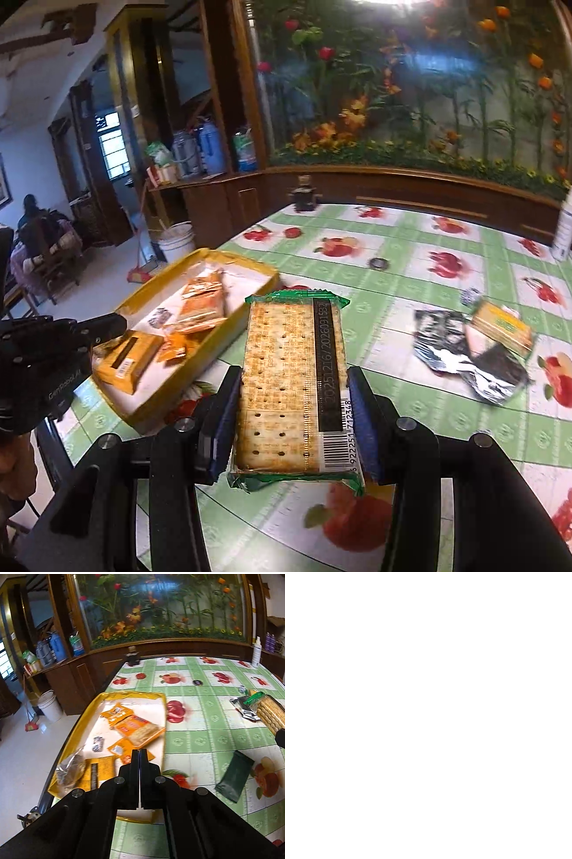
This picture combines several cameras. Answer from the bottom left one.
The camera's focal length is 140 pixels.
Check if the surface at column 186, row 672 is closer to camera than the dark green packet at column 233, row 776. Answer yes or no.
no

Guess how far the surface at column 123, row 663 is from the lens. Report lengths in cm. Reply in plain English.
The surface at column 123, row 663 sits 65.4 centimetres from the camera.

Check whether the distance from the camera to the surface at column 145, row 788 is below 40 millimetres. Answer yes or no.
no

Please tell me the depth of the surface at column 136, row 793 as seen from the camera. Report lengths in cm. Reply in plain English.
The depth of the surface at column 136, row 793 is 7.1 centimetres.

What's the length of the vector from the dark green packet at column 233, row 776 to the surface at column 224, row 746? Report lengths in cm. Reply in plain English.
The dark green packet at column 233, row 776 and the surface at column 224, row 746 sit about 6.9 centimetres from each other.

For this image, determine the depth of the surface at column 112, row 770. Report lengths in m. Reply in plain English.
The surface at column 112, row 770 has a depth from the camera of 0.217 metres.

